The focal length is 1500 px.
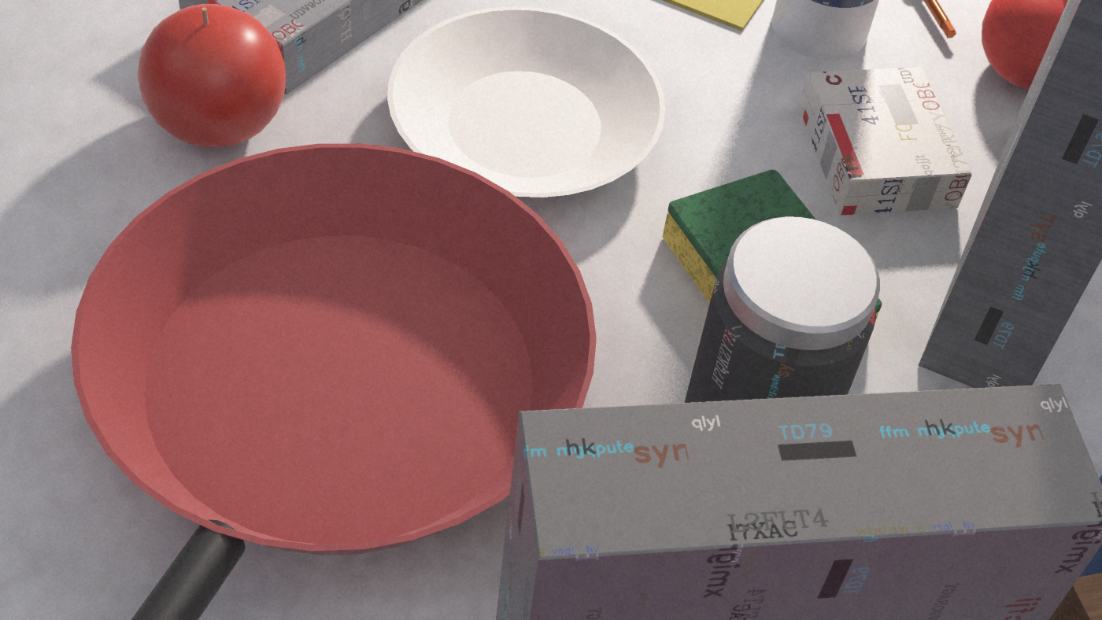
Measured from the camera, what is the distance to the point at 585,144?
84.3cm

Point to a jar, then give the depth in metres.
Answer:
(786, 315), 0.604 metres

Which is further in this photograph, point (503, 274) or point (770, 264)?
point (503, 274)

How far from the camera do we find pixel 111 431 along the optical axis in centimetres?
65.8

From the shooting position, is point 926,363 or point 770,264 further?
point 926,363

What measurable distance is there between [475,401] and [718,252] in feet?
0.49

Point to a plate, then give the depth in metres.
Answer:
(527, 100), 0.862 metres

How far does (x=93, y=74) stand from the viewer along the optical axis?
2.796 ft

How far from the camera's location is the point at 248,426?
704 millimetres

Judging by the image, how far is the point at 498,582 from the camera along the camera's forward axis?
667mm

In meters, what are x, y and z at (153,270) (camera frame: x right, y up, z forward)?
(-0.194, 0.019, 0.733)

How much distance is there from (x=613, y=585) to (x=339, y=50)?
45.9 centimetres

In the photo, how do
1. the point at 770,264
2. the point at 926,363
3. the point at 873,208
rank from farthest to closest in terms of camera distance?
the point at 873,208
the point at 926,363
the point at 770,264

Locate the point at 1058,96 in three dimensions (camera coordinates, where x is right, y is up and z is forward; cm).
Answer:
(20.9, 8.8, 61.8)

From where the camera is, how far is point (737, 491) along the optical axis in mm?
516

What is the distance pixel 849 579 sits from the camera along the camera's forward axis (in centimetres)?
53.0

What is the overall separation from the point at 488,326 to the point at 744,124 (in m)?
0.22

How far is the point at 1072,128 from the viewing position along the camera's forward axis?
2.053ft

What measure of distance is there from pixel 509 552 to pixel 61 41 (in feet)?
1.52
